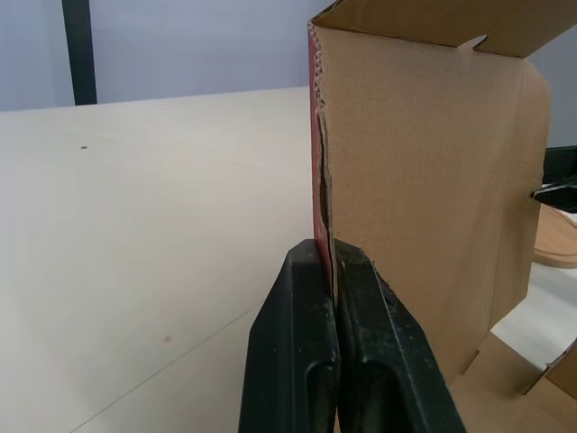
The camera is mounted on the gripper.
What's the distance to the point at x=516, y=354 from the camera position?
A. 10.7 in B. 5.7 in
A
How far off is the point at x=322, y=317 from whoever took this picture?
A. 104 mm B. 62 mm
B
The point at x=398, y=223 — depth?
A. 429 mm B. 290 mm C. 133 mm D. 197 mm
C
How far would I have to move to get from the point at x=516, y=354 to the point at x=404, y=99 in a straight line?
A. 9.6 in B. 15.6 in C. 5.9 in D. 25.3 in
A
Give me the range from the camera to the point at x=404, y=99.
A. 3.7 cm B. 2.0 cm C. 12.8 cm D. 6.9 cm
C
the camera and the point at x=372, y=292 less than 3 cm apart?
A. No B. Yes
A
